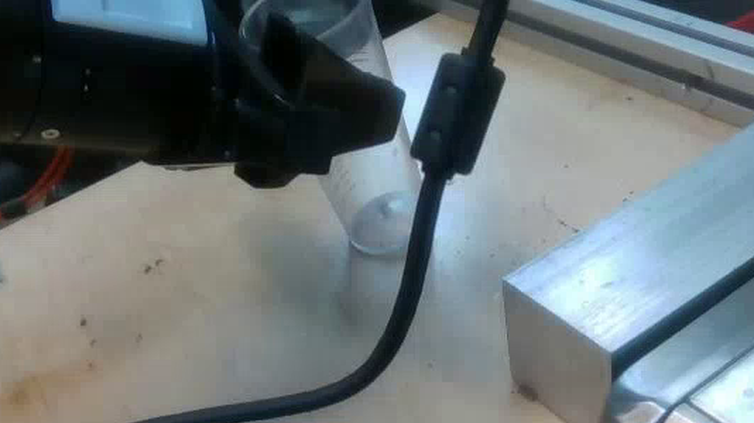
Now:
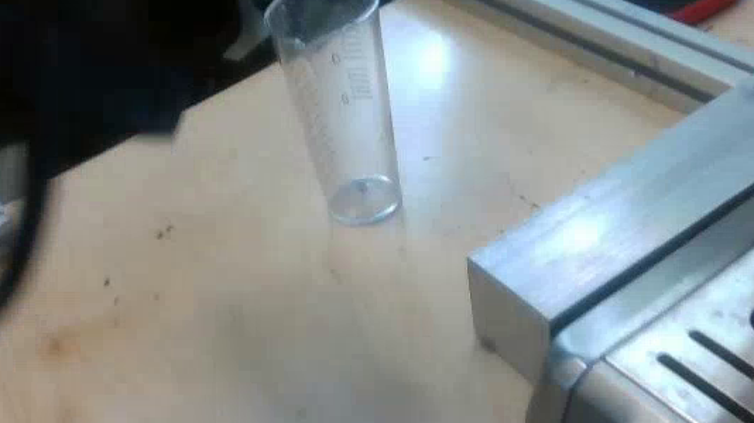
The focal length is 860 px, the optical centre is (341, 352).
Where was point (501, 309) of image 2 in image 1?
[546, 344]
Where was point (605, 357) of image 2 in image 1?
[688, 399]
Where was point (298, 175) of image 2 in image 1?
[304, 204]
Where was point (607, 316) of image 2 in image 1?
[686, 348]
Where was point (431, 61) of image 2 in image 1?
hidden
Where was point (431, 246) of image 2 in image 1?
[456, 277]
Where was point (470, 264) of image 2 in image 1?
[507, 288]
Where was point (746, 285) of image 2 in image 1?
out of view
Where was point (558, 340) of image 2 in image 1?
[623, 379]
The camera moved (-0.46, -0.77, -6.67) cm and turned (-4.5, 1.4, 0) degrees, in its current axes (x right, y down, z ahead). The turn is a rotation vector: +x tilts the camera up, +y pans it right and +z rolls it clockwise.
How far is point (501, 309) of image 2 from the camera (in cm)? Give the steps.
In image 1: (546, 344)
Lens distortion: small
Corrected for the turn = (546, 344) rotated by (4.5, -1.4, 0) degrees = (525, 276)
Shift in y = 276 - 309 = -33 px
Pixels from centre = 276 - 352 = -76 px
Depth = (focal length × move down - pixels from centre × move ahead) / shift = (860 × (-0.77) - (-76) × (-6.67)) / (-33) = (-662.2 - 506.92) / (-33) = -1169.12 / (-33) = 35.4 cm
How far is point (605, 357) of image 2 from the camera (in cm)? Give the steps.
In image 1: (688, 399)
Lens distortion: small
Corrected for the turn = (688, 399) rotated by (4.5, -1.4, 0) degrees = (663, 331)
Shift in x = 663 - 605 = 58 px
Pixels from centre = 663 - 341 = 322 px
Depth = (focal length × move right - pixels from centre × move ahead) / shift = (860 × (-0.46) - 322 × (-6.67)) / 58 = (-395.6 - (-2147.74)) / 58 = 1752.14 / 58 = 30.2 cm
